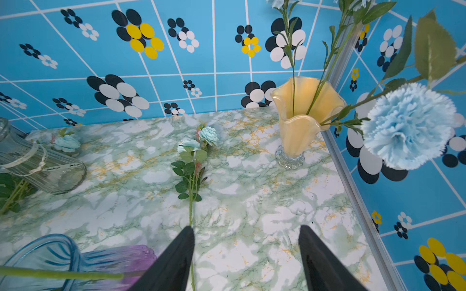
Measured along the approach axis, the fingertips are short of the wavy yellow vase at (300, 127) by 0.253 m.
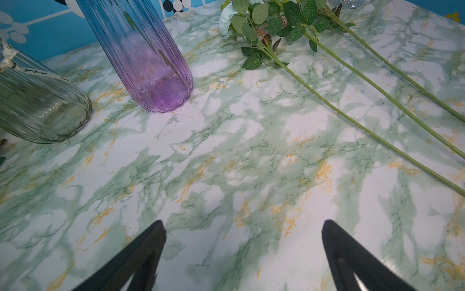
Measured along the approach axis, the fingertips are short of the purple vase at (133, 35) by 0.181 m.
